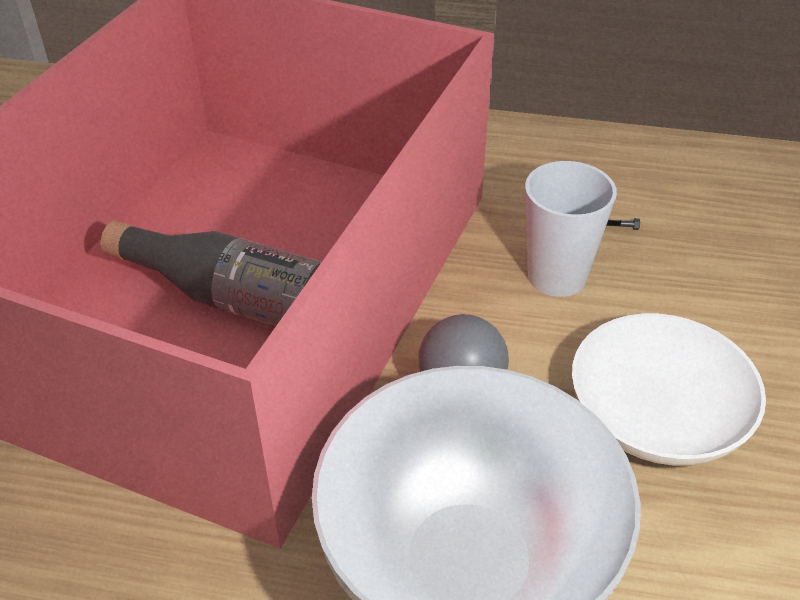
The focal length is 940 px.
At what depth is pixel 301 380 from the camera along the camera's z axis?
1.866ft

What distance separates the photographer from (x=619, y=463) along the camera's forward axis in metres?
0.575

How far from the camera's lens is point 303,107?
88.3cm

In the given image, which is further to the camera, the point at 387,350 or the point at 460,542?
the point at 387,350

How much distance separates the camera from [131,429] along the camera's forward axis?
23.20 inches

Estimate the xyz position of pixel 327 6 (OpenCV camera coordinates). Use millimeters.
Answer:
(-62, -250, 798)

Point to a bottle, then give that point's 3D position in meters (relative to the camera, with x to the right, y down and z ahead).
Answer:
[217,268], at (-0.142, -0.025, 0.729)

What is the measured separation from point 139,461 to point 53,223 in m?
0.255

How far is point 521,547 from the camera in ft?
2.013

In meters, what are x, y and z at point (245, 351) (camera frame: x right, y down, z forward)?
(-0.122, 0.041, 0.739)

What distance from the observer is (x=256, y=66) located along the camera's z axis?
87.3 centimetres

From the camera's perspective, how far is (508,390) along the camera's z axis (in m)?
0.628

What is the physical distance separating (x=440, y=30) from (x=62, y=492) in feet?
1.510

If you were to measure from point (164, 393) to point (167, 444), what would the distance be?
0.055 meters

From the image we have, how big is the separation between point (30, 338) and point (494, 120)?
1.834ft

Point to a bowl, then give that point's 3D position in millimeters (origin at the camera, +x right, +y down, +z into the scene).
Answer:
[669, 388], at (204, 67, 709)

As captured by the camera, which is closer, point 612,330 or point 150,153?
point 612,330

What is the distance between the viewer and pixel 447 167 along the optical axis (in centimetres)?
74.0

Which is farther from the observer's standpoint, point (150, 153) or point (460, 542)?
point (150, 153)
